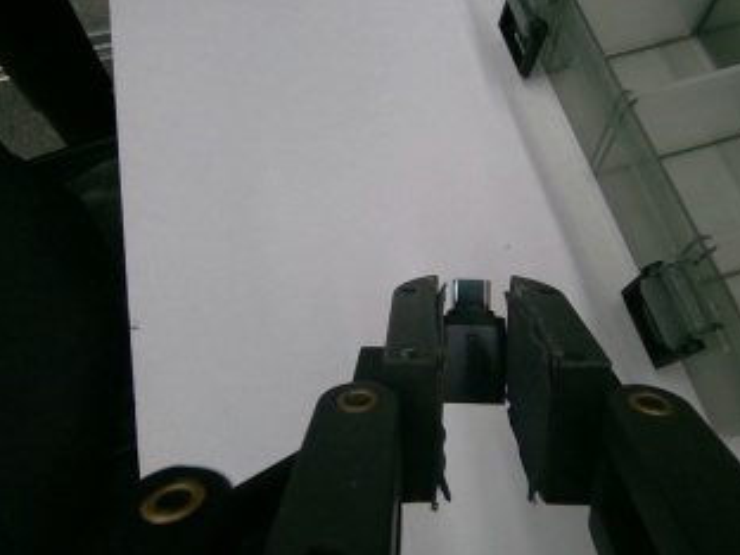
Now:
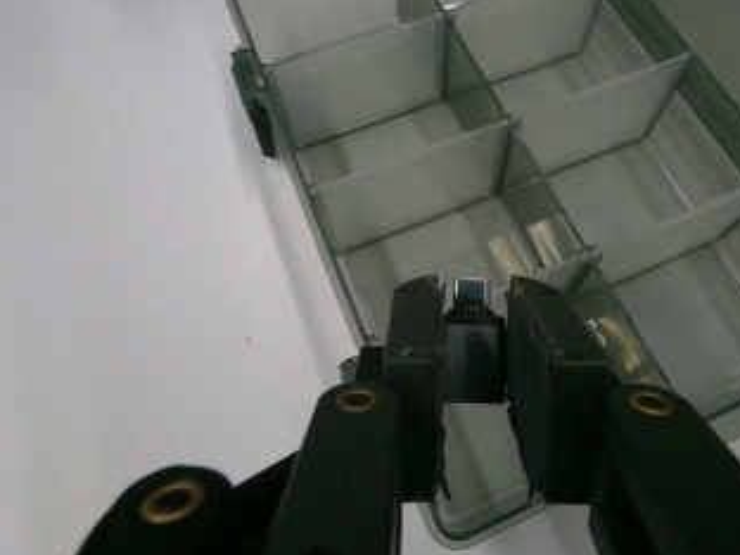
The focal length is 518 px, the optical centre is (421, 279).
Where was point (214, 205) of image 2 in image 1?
[465, 119]
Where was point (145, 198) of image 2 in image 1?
[397, 106]
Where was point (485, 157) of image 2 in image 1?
out of view
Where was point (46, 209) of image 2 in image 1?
[302, 110]
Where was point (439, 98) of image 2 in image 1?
[692, 33]
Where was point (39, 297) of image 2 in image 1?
[302, 189]
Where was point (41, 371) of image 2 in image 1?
[310, 256]
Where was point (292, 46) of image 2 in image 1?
out of view
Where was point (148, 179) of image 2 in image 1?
[398, 89]
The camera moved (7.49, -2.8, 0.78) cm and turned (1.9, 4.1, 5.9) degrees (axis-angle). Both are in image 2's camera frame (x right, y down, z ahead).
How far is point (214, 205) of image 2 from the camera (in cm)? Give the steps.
In image 1: (465, 119)
Lens distortion: small
Corrected for the turn = (465, 119) rotated by (-1.9, -4.1, -5.9) degrees = (412, 136)
Shift in x = 412 − 214 = 198 px
Pixels from centre = 412 − 421 = -9 px
Depth = (focal length × move right − pixels from centre × move ahead) / shift = (518 × 7.49 − (-9) × 0.78) / 198 = (3879.82 − (-7.02)) / 198 = 3886.84 / 198 = 19.6 cm
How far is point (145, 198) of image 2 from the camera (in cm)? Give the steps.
In image 1: (397, 106)
Lens distortion: small
Corrected for the turn = (397, 106) rotated by (-1.9, -4.1, -5.9) degrees = (343, 129)
Shift in x = 343 − 145 = 198 px
Pixels from centre = 343 − 421 = -78 px
Depth = (focal length × move right − pixels from centre × move ahead) / shift = (518 × 7.49 − (-78) × 0.78) / 198 = (3879.82 − (-60.84)) / 198 = 3940.66 / 198 = 19.9 cm
